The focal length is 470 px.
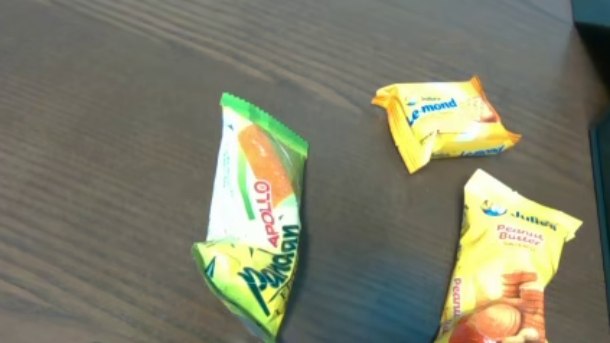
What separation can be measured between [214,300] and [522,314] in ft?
0.450

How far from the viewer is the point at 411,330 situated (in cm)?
21.7

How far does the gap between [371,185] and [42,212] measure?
169 millimetres

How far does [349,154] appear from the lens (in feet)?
0.930

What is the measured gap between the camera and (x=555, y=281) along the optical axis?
0.247m

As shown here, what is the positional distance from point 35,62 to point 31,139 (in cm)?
6.2

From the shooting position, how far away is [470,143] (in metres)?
0.285

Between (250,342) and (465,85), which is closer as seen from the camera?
(250,342)

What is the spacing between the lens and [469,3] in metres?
0.428

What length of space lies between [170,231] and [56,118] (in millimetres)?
97

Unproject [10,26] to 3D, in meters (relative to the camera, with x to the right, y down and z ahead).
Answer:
(-0.183, -0.090, 0.308)

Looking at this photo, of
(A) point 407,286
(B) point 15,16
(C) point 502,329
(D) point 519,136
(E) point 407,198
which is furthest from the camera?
(B) point 15,16

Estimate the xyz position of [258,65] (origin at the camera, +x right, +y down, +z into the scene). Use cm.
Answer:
(-3.0, -7.1, 32.3)

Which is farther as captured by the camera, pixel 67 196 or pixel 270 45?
pixel 270 45

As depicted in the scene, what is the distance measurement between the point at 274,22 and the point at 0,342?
0.871 feet

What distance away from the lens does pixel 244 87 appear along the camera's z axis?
30.7 centimetres

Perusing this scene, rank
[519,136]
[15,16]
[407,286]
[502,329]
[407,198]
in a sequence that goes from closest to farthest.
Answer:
1. [502,329]
2. [407,286]
3. [407,198]
4. [519,136]
5. [15,16]

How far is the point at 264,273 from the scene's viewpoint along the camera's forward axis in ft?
0.637

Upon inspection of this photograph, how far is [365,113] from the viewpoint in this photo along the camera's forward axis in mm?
309

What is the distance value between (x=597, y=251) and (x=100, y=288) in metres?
0.271

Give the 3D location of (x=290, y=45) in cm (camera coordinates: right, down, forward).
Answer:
(-1.0, -8.9, 34.2)

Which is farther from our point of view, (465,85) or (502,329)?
(465,85)

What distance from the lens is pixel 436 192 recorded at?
10.84 inches
